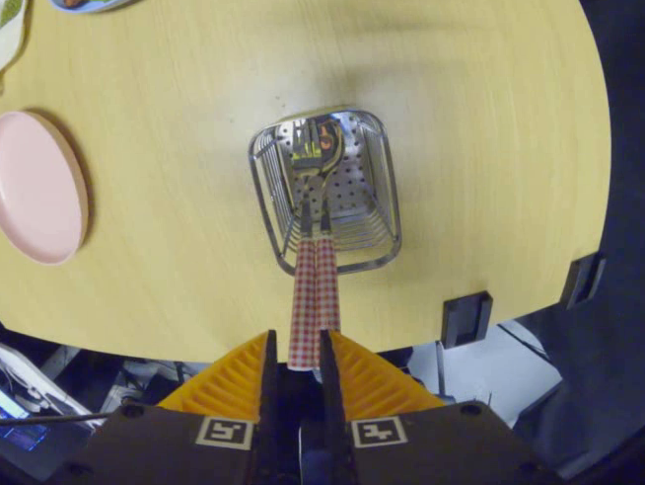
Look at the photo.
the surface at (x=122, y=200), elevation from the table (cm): 0.0
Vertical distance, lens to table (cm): 27.2
